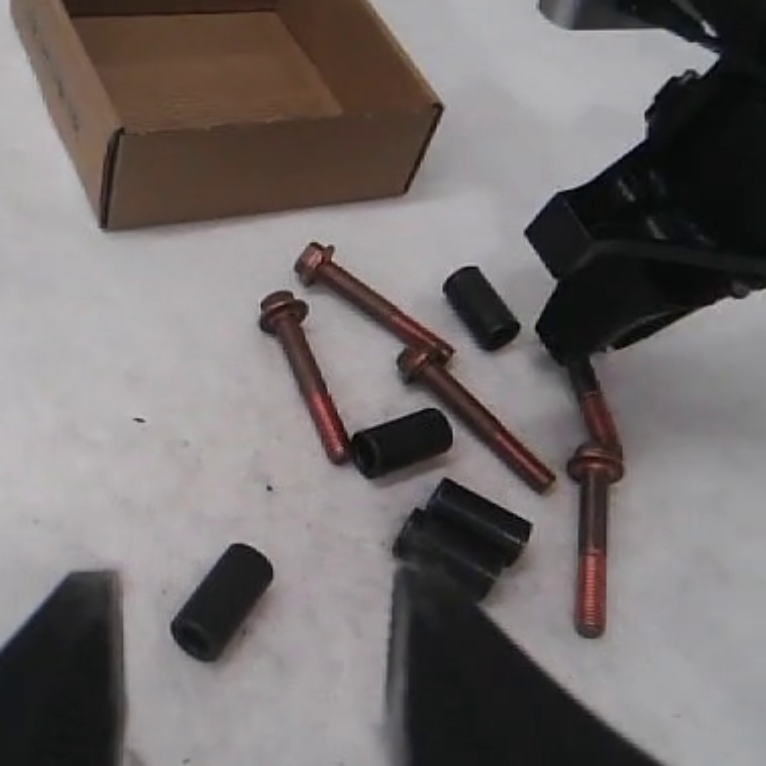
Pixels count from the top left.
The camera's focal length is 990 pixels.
Along its longest axis, the lone sleeve measures 3.8 cm.
The real-world width of the lone sleeve is close to 1.8 cm.
